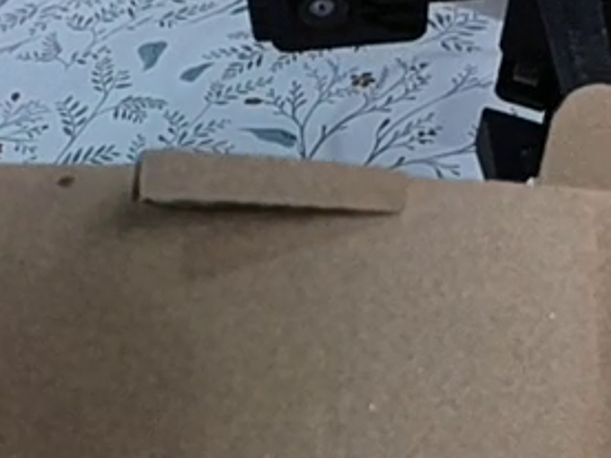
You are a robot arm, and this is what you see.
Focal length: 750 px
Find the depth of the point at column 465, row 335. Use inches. It's roughly 3.1in from the lens.
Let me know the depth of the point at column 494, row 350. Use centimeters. Around 8.0cm.
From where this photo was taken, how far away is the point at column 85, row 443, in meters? Depth: 0.071m.
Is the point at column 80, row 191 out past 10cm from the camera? No
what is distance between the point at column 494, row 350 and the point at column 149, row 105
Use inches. About 14.4in apart.
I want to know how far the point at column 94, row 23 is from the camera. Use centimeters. It's roughly 49.0cm from the lens.
